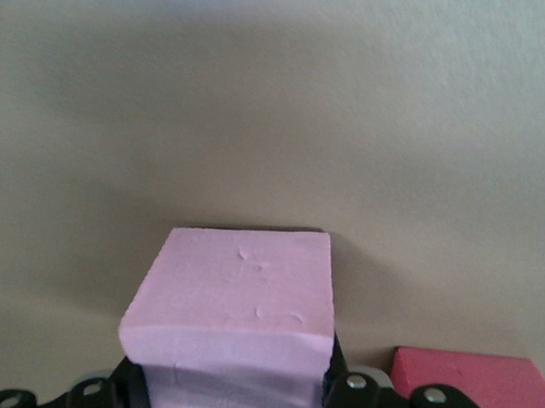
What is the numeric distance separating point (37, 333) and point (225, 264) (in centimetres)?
12.6

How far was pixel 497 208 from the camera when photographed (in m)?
0.161

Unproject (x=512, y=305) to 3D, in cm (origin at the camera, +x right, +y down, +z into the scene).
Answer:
(10.0, 4.2, 17.7)

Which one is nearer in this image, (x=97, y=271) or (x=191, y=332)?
(x=191, y=332)

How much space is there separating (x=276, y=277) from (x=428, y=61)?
0.295 feet

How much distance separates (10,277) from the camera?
19.8 cm

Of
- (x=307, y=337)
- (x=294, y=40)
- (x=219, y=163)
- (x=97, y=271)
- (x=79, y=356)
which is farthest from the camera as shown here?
(x=79, y=356)

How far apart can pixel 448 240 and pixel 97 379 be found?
133 mm

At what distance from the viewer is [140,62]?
152mm

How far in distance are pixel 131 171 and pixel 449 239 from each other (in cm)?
13.0

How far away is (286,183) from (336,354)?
65 mm

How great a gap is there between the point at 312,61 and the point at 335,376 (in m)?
0.103

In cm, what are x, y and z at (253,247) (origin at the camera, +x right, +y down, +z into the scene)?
(-0.7, 1.6, 15.8)

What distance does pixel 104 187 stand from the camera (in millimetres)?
174

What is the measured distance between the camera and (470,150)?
6.02 inches

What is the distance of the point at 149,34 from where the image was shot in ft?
0.483

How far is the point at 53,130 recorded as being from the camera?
0.165m

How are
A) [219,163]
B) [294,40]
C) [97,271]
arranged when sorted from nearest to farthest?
[294,40] → [219,163] → [97,271]

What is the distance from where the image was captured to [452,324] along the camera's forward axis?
0.602ft

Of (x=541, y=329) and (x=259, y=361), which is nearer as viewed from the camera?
(x=259, y=361)

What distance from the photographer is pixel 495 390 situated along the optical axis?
6.77 inches

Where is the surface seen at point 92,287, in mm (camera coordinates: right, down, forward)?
(-84, 39, 195)
